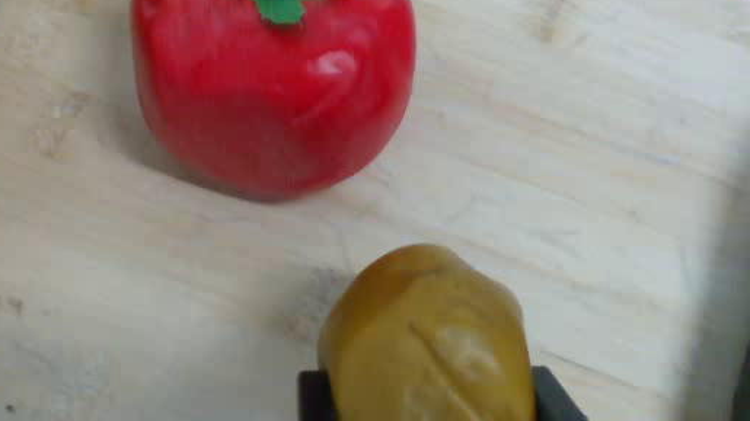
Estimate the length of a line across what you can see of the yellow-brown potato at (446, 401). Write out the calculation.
Real span: about 3.9 cm
Edges: (337, 418), (533, 388)
Span in the image = sqrt((533 - 337)^2 + (418 - 388)^2) = 198 px
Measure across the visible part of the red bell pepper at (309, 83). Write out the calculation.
Real span: about 7.0 cm
Edges: (137, 83), (411, 83)
Span in the image = 411 - 137 = 274 px
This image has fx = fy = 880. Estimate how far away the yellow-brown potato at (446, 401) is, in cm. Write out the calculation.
Distance = focal length * real span / span in the image = 880 * 3.9 / 198 = 17.3 cm
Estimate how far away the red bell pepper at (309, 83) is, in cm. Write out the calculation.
Distance = focal length * real span / span in the image = 880 * 7.0 / 274 = 22.5 cm
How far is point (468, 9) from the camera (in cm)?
27.9
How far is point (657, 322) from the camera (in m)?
0.253
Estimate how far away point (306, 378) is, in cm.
18.7
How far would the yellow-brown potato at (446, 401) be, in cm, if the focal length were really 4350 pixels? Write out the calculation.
Distance = focal length * real span / span in the image = 4350 * 3.9 / 198 = 85.7 cm
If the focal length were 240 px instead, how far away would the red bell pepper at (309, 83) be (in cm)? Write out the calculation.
Distance = focal length * real span / span in the image = 240 * 7.0 / 274 = 6.1 cm
